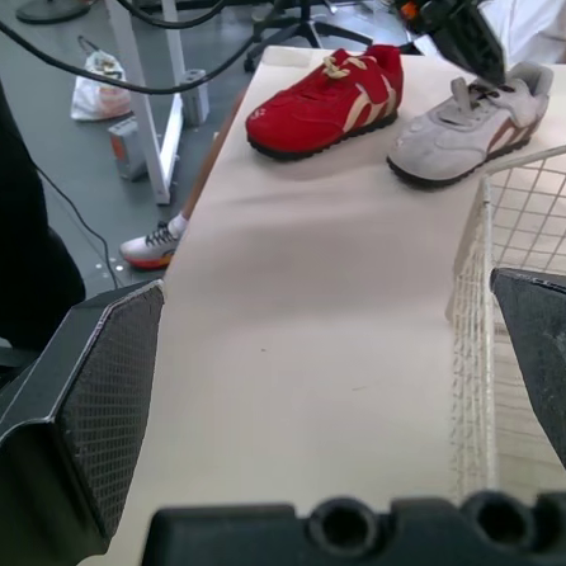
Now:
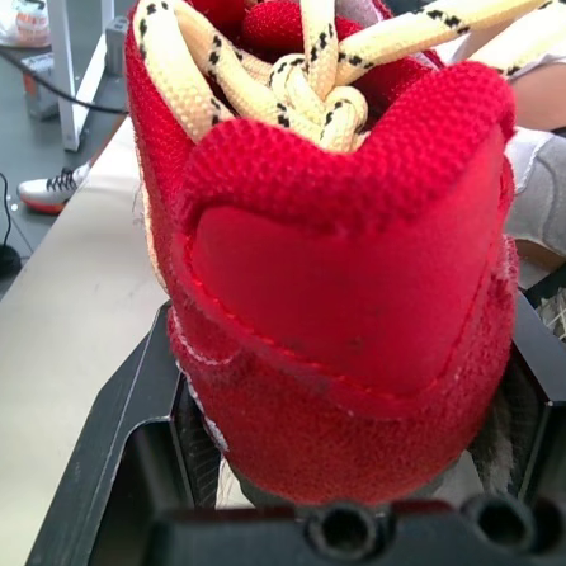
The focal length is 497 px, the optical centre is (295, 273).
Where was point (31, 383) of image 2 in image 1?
[165, 479]
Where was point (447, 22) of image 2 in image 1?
out of view
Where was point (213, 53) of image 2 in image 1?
out of view
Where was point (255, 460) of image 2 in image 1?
out of view
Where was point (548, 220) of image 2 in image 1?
out of view
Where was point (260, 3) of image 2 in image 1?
out of view
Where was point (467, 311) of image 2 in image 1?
out of view
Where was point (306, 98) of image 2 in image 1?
out of view
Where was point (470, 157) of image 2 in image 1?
out of view
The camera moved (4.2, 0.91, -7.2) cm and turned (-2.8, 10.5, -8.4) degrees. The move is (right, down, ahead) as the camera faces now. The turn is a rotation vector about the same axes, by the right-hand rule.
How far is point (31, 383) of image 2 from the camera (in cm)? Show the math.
Same point in image 1: (165, 479)
Lens distortion: small
With the camera's turn undone = (165, 479) rotated by (2.8, -10.5, 8.4) degrees = (36, 436)
Parallax in y = 436 - 383 = 53 px
Pixels from centre = 436 - 273 = 163 px
Depth = (focal length * move down - pixels from centre * move ahead) / parallax = (497 * 0.91 - 163 * (-7.2)) / 53 = (452.27 - (-1173.6)) / 53 = 1625.87 / 53 = 30.7 cm
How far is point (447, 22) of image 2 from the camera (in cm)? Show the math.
Same point in image 1: out of view, so can't triangulate
Depth by eye ≈ 6.3 cm
